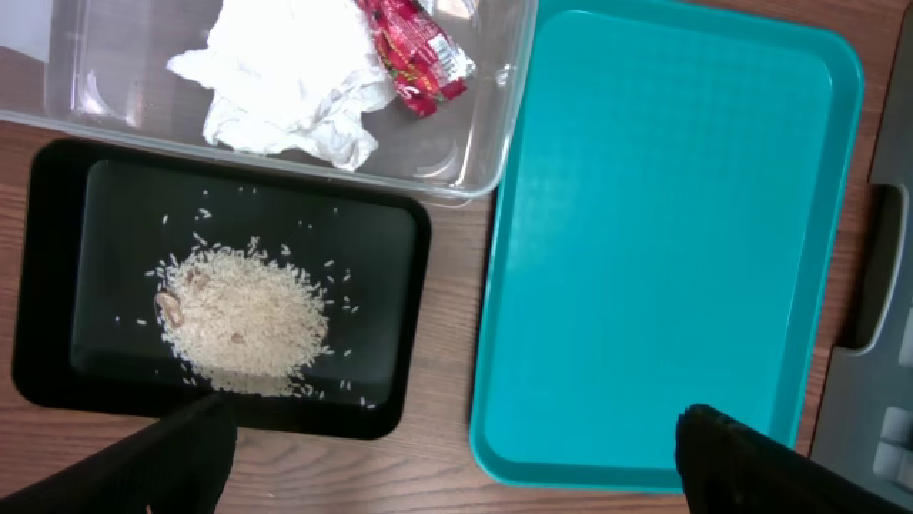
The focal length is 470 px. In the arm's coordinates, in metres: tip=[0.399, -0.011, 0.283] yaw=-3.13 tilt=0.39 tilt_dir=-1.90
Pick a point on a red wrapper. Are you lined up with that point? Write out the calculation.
Red wrapper: pixel (430, 64)
Going straight down, the gripper lands at: (409, 269)
Offset right in the picture ≈ 0.015 m
Offset up in the picture ≈ 0.155 m
Picture right, in the arm's axes = (cos(yaw), sin(yaw)) = (cos(-3.13), sin(-3.13)) = (-1.000, -0.012)
Picture up, in the arm's axes = (-sin(yaw), cos(yaw)) = (0.012, -1.000)
Move = offset right × picture right + offset up × picture up = 0.015 × (-1.000, -0.012) + 0.155 × (0.012, -1.000) = (-0.013, -0.155) m
New position = tip + move = (0.399, -0.011) + (-0.013, -0.155) = (0.386, -0.166) m
Length of the move = √((-0.013)² + (-0.155)²) = 0.156 m
Lined up (within 0.02 m)? 0.156 ≥ 0.02, so no
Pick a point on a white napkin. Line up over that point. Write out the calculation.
White napkin: pixel (290, 66)
Going straight down, the gripper lands at: (409, 269)
Offset right in the picture ≈ -0.085 m
Offset up in the picture ≈ 0.150 m
Picture right, in the arm's axes = (cos(yaw), sin(yaw)) = (cos(-3.13), sin(-3.13)) = (-1.000, -0.012)
Picture up, in the arm's axes = (-sin(yaw), cos(yaw)) = (0.012, -1.000)
Move = offset right × picture right + offset up × picture up = -0.085 × (-1.000, -0.012) + 0.150 × (0.012, -1.000) = (0.087, -0.149) m
New position = tip + move = (0.399, -0.011) + (0.087, -0.149) = (0.486, -0.160) m
Length of the move = √(0.087² + (-0.149)²) = 0.173 m
Lined up before moving (within 0.02 m)? 0.173 ≥ 0.02, so no
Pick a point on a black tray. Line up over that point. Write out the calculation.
Black tray: pixel (96, 363)
Going straight down, the gripper lands at: (409, 269)
Offset right in the picture ≈ -0.245 m
Offset up in the picture ≈ -0.072 m
Picture right, in the arm's axes = (cos(yaw), sin(yaw)) = (cos(-3.13), sin(-3.13)) = (-1.000, -0.012)
Picture up, in the arm's axes = (-sin(yaw), cos(yaw)) = (0.012, -1.000)
Move = offset right × picture right + offset up × picture up = -0.245 × (-1.000, -0.012) + (-0.072) × (0.012, -1.000) = (0.244, 0.075) m
New position = tip + move = (0.399, -0.011) + (0.244, 0.075) = (0.643, 0.064) m
Length of the move = √(0.244² + 0.075²) = 0.255 m
Lined up before moving (within 0.02 m)? 0.255 ≥ 0.02, so no
